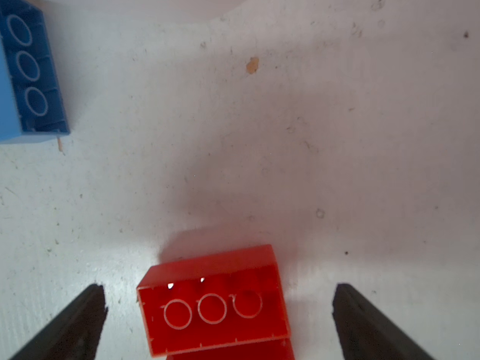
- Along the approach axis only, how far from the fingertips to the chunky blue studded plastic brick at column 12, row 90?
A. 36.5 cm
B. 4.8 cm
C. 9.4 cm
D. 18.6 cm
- B
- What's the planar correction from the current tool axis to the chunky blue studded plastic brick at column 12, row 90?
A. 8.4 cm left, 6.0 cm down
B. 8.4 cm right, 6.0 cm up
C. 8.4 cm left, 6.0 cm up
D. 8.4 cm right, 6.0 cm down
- C
